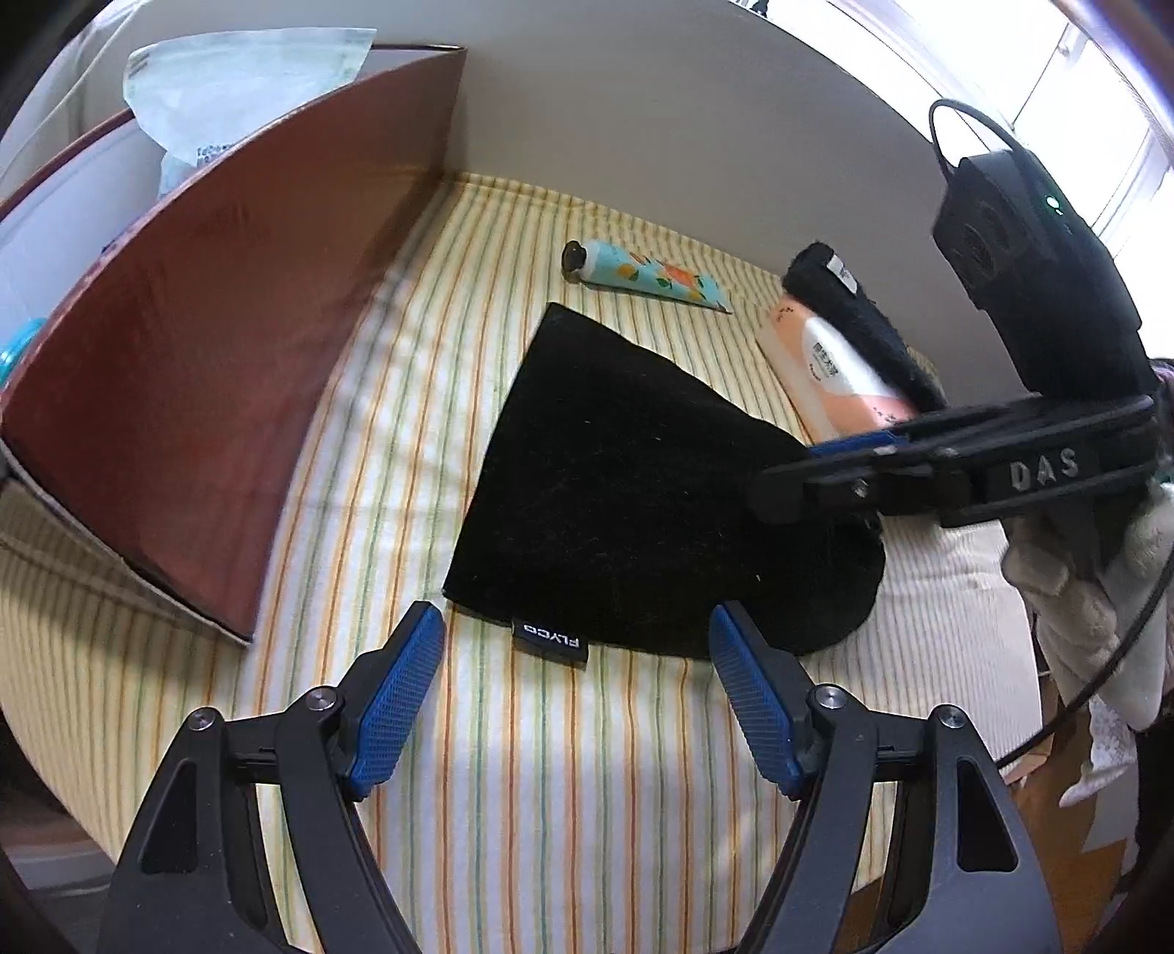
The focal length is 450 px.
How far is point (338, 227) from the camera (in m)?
0.113
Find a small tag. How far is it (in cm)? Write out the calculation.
Location: (551, 639)
Edge pixels: (512, 632), (587, 654)
Span in the image = √((587 − 512)² + (654 − 632)²) = 78 px
True span ≈ 2.2 cm
Depth = focal length × true span / span in the image = 450 × 2.2 / 78 = 12.7 cm
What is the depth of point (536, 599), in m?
0.123
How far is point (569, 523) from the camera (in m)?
0.128
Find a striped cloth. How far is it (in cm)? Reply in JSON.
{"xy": [602, 808], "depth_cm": 10.6}
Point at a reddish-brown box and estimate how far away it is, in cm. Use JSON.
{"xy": [206, 353], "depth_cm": 6.1}
